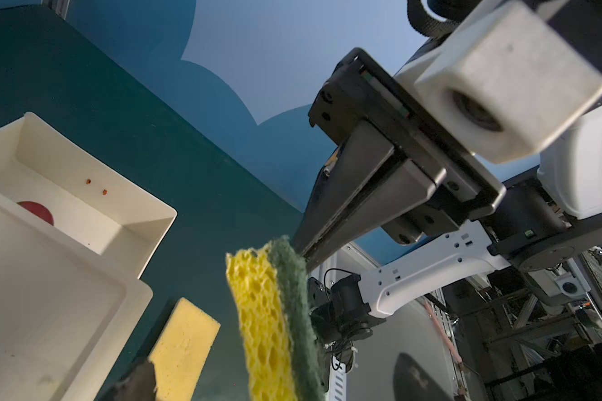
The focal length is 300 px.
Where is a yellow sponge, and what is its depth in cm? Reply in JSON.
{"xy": [178, 356], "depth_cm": 37.6}
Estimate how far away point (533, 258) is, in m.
0.37
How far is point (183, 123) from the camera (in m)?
0.64
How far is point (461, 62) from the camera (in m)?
0.07
